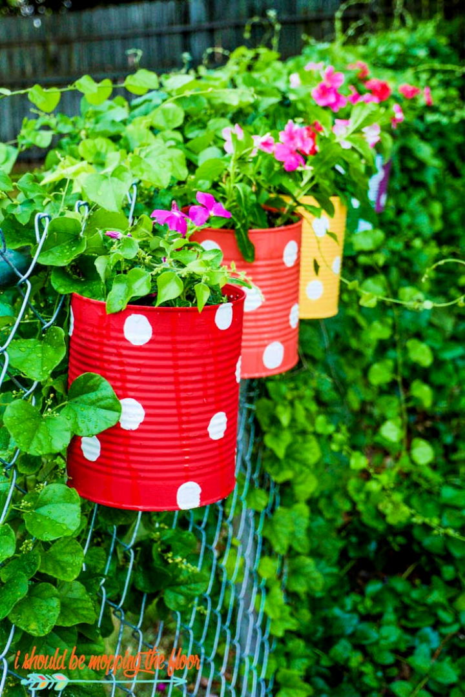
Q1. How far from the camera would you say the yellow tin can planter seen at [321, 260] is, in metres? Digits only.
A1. 1.50

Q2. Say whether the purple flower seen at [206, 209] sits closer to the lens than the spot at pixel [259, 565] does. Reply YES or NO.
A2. YES

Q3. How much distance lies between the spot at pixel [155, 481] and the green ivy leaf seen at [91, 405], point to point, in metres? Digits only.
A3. 0.10

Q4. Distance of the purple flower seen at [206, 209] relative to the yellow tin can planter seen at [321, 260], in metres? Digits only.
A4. 0.39

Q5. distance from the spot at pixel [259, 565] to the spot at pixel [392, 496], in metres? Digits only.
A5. 0.61

